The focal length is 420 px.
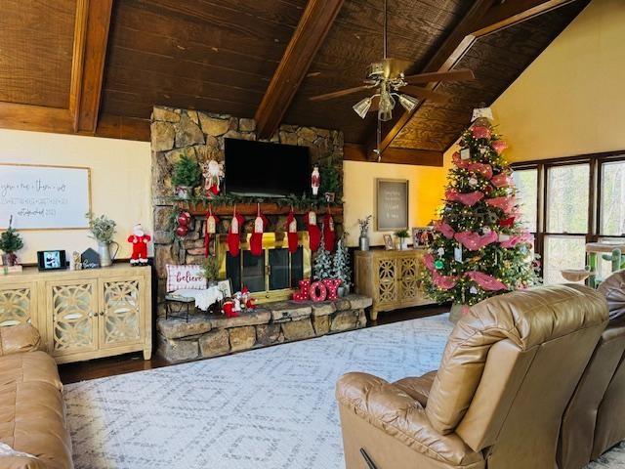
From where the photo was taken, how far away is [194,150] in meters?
4.75

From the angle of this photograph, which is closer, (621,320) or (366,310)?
(621,320)

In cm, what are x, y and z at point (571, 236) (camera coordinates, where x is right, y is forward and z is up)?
(347, 563, -3)

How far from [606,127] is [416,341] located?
3.56 meters

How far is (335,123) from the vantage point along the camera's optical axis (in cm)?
573

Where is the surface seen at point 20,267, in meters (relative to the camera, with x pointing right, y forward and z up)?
(-2.66, 3.83, -0.30)

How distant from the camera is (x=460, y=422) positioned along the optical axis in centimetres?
159

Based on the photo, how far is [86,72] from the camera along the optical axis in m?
3.80

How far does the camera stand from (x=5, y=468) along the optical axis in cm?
134

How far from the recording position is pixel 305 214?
549 centimetres

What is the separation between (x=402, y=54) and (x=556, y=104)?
92.7 inches

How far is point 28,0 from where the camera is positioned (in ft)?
11.0

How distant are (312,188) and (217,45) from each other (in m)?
2.05

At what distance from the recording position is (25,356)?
288cm

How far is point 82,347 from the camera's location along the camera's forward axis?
393cm

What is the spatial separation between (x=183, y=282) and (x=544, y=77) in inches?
216

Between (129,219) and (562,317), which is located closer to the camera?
(562,317)

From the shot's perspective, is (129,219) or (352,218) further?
(352,218)

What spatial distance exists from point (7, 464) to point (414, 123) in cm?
592

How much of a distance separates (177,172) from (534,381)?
3929 millimetres

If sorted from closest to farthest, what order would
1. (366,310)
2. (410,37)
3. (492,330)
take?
1. (492,330)
2. (410,37)
3. (366,310)

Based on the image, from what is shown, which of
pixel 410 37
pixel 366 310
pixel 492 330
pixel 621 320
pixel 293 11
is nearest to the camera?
pixel 492 330

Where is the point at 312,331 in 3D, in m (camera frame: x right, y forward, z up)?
(0.01, 5.00, -1.16)
